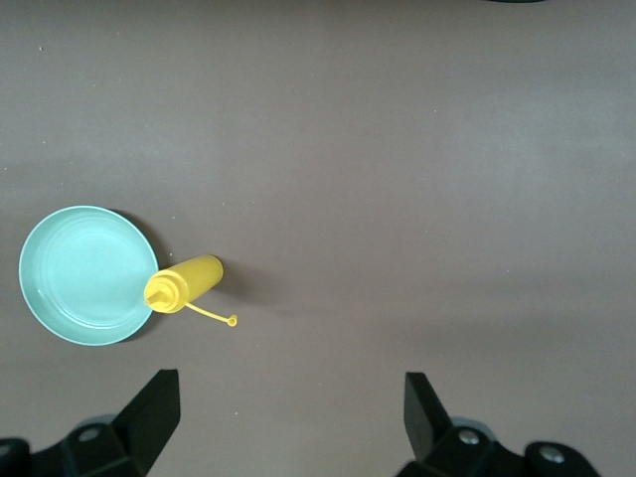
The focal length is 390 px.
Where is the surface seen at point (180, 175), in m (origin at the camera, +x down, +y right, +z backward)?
(-0.090, -0.195, -0.533)

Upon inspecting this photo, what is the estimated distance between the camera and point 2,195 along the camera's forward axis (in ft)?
1.79

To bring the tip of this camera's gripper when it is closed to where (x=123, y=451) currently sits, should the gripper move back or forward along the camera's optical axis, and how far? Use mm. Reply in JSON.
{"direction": "back", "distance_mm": 59}

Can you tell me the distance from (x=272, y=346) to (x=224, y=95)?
1.169 feet

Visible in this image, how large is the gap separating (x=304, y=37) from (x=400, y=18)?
0.13m

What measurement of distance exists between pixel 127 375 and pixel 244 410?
183mm

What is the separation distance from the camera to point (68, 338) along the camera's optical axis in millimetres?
540

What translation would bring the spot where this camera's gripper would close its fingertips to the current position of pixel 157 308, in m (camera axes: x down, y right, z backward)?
(0.011, -0.158, -0.234)

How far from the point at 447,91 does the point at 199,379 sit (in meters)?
0.54

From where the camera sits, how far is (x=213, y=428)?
0.57 m

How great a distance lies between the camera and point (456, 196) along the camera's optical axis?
0.52 metres

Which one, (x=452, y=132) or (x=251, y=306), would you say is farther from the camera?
(x=251, y=306)

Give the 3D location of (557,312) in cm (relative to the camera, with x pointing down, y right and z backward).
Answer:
(10.2, 33.4, -53.7)

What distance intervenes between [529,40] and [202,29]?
0.43m

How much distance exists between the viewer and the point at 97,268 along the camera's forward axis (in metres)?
0.55

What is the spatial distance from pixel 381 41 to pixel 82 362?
626 mm

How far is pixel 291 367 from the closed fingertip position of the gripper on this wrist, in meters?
0.41

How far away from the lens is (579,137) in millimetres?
511

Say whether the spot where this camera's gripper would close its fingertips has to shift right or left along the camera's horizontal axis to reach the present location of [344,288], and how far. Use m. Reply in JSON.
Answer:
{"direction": "right", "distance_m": 0.044}

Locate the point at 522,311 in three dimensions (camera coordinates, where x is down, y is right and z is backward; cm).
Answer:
(10.1, 28.4, -53.8)

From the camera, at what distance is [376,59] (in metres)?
0.51

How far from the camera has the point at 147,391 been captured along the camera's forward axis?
5.11 inches

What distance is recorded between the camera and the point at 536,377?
548mm

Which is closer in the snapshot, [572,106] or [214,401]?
[572,106]
